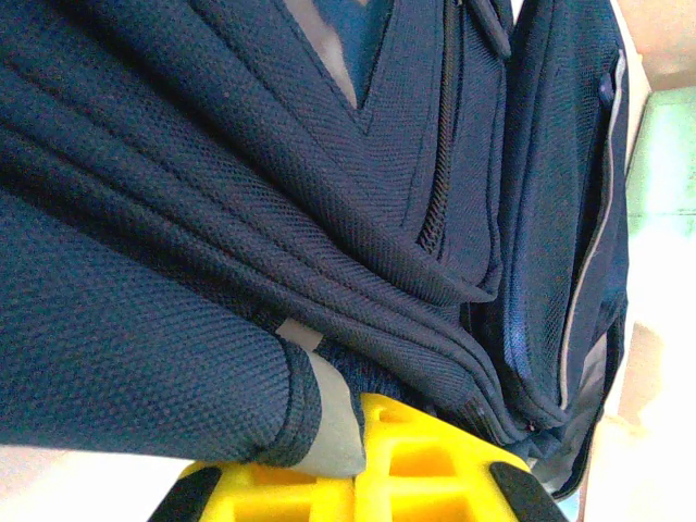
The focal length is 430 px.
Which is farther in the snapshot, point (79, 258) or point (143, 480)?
point (143, 480)

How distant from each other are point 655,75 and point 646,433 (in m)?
0.471

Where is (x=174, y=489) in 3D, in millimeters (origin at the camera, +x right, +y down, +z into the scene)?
(-24, 32, 58)

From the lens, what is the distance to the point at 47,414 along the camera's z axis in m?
0.045

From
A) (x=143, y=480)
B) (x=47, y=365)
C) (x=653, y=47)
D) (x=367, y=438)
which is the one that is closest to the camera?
(x=47, y=365)

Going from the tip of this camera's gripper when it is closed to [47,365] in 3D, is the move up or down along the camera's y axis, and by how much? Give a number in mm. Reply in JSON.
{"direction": "up", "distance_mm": 24}

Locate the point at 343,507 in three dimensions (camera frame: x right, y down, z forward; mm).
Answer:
(-1, 32, 55)

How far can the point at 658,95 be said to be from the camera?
1.745 feet

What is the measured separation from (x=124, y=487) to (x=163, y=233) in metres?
0.129

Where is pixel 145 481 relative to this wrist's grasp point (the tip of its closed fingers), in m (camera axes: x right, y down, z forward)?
(-0.076, 0.046, 0.062)

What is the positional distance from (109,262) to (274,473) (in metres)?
0.037

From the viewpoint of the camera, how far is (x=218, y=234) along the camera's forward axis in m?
0.073

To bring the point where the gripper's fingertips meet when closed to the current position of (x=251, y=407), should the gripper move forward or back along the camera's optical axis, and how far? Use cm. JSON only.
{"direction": "back", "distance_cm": 3.9}

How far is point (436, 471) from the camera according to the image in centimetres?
7.1

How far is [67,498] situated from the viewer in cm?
14.0

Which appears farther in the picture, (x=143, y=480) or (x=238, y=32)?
(x=143, y=480)

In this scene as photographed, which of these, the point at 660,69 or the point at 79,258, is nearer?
the point at 79,258

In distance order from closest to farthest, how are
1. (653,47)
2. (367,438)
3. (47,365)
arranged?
(47,365)
(367,438)
(653,47)

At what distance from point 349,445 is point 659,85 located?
0.692 meters

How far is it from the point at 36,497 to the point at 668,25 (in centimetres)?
68.8

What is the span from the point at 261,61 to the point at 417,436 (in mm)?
70

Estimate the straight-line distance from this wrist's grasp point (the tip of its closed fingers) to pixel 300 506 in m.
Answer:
0.035

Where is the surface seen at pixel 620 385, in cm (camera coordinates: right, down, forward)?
(36.9, 17.0, 57.5)

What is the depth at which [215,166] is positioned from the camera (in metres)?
0.074

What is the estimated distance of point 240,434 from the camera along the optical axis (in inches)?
2.13

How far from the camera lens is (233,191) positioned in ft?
0.250

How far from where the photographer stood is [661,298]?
519 mm
